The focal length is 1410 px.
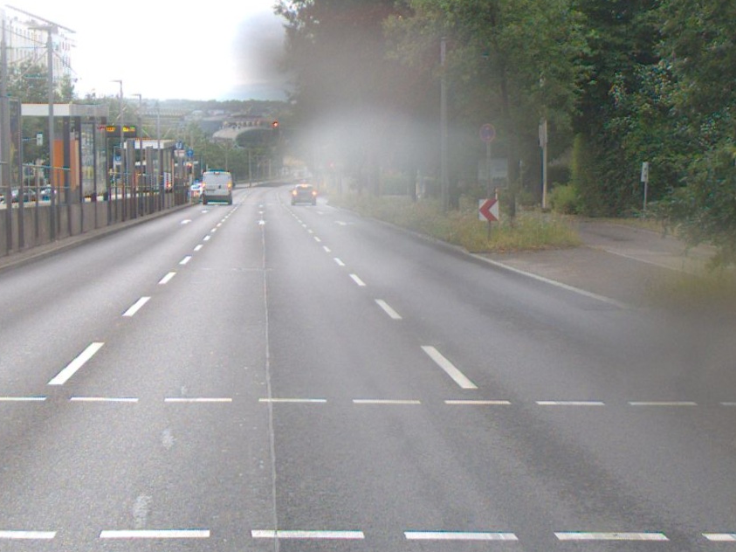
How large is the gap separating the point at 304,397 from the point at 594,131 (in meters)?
40.6

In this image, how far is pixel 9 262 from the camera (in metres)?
26.9

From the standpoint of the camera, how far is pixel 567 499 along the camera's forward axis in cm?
733

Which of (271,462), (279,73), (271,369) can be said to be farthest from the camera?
(279,73)

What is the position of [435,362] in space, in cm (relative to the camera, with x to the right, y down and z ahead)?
(60, 75, 1285)

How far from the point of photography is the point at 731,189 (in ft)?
54.6

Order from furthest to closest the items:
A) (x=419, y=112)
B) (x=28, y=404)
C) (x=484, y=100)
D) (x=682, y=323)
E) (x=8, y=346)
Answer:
(x=419, y=112), (x=484, y=100), (x=682, y=323), (x=8, y=346), (x=28, y=404)

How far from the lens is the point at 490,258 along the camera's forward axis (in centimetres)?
3141

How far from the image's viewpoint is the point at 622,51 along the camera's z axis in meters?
48.6

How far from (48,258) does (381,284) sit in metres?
9.53

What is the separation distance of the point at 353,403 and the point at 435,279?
14.6 m

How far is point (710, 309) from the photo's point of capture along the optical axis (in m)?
16.6

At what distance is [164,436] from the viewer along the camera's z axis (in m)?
8.94

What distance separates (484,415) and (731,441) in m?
1.69

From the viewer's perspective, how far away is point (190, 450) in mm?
8410

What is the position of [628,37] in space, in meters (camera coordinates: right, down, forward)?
(8.93, -7.83, 48.58)

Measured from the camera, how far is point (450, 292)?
21609 millimetres

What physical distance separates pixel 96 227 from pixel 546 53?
1526cm

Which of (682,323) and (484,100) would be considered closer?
(682,323)

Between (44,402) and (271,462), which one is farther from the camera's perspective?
(44,402)

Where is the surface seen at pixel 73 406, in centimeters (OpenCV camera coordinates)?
(-212, 90, 1012)

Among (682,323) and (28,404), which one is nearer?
(28,404)

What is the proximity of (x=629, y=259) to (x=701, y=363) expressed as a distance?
17626mm
